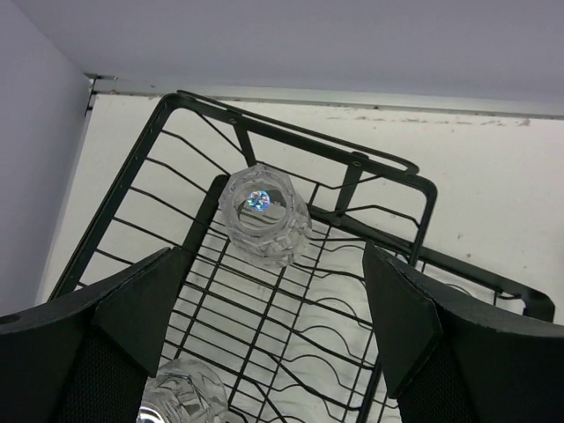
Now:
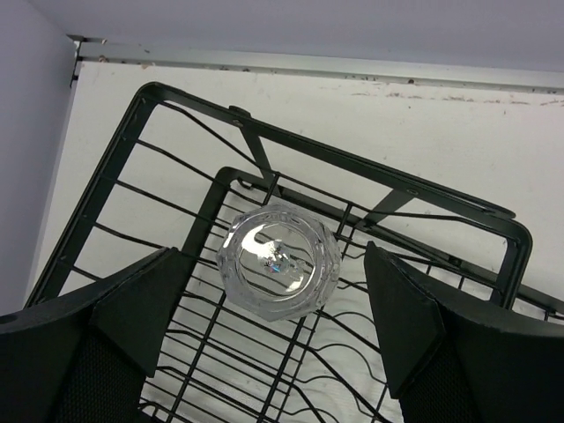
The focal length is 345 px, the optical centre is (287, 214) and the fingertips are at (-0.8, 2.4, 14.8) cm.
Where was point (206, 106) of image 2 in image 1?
[210, 108]
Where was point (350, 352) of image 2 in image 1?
[331, 334]
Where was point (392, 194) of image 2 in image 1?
[348, 172]
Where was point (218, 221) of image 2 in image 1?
[213, 224]
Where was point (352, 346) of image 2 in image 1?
[333, 328]
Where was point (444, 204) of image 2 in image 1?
[383, 172]
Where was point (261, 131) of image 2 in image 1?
[249, 126]
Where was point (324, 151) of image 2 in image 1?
[296, 137]
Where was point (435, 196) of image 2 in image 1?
[374, 164]
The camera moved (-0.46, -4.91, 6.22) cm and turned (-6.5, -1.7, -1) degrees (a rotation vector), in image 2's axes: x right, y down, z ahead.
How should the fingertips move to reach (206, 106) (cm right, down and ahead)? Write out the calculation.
In image 1: (210, 108)
Lens distortion: small
Corrected for the turn = (210, 108) rotated by (6.5, 1.7, 1) degrees = (220, 63)
Parallax in y = 63 - 106 = -43 px
Pixels from centre = 63 - 214 = -151 px
Depth = (focal length * move down - pixels from centre * move ahead) / parallax = (345 * (-4.91) - (-151) * 6.22) / (-43) = (-1693.95 - (-939.22)) / (-43) = -754.73 / (-43) = 17.6 cm
Right of the camera = (x - centre x) * depth / focal length = (206 - 287) * 17.6 / 345 = -4.1 cm
Down from the camera = (y - centre y) * depth / focal length = (106 - 214) * 17.6 / 345 = -5.5 cm
From the fingertips = (right, down, depth) - fingertips = (-4.1, -5.5, 17.6) - (-0.8, 2.4, 14.8) = (-3.3, -7.9, 2.8) cm
Between the fingers? no
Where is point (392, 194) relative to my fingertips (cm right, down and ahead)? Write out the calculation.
In image 1: (348, 172)
Lens distortion: small
Corrected for the turn = (348, 172) rotated by (6.5, 1.7, 1) degrees = (361, 132)
Parallax in y = 132 - 194 = -62 px
Pixels from centre = 132 - 214 = -82 px
Depth = (focal length * move down - pixels from centre * move ahead) / parallax = (345 * (-4.91) - (-82) * 6.22) / (-62) = (-1693.95 - (-510.04)) / (-62) = -1183.91 / (-62) = 19.1 cm
Right of the camera = (x - centre x) * depth / focal length = (392 - 287) * 19.1 / 345 = 5.8 cm
Down from the camera = (y - centre y) * depth / focal length = (194 - 214) * 19.1 / 345 = -1.1 cm
From the fingertips = (right, down, depth) - fingertips = (5.8, -1.1, 19.1) - (-0.8, 2.4, 14.8) = (6.6, -3.5, 4.3) cm
Between the fingers? no
